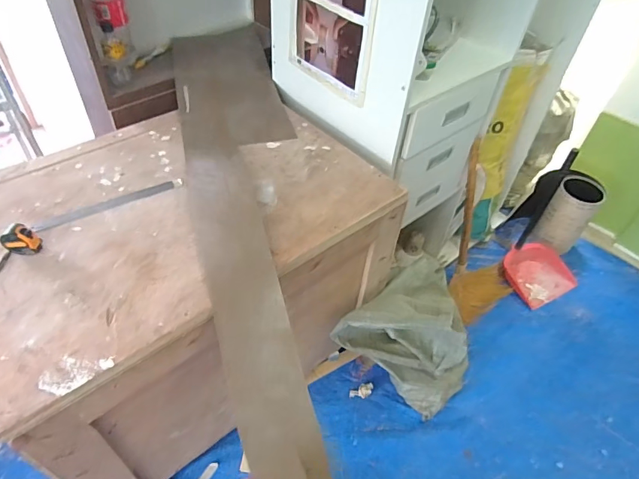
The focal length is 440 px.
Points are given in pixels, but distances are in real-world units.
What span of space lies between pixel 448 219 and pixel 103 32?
1.304 m

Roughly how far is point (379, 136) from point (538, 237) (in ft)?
3.609

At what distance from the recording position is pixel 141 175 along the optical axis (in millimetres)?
1061

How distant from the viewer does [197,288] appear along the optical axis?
829mm

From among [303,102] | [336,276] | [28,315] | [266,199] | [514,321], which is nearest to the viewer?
[28,315]

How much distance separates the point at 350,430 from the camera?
4.548ft

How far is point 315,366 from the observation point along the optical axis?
4.761ft

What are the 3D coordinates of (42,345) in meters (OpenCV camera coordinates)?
(-0.475, 0.182, 0.733)

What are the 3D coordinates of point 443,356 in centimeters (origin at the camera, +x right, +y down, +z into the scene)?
(36.7, 34.7, 131.0)

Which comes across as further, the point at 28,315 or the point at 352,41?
the point at 352,41

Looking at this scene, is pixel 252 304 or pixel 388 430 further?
pixel 388 430

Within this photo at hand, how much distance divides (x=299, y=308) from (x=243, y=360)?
337mm

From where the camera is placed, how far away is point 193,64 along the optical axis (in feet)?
4.478

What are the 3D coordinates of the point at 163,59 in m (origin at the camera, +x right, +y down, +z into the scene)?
(-0.496, -0.572, 1.374)

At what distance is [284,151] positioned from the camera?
114.2cm

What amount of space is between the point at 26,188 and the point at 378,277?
92.5 centimetres

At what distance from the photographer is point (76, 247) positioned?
88.2 centimetres

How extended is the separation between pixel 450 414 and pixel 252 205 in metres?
1.011

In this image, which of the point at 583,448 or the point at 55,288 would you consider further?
the point at 583,448

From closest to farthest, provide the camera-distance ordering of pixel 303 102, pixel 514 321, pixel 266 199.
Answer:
pixel 266 199 < pixel 303 102 < pixel 514 321

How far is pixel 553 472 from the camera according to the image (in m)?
1.356

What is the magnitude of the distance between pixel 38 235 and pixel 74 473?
0.474 meters

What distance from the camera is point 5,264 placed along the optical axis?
0.842 metres
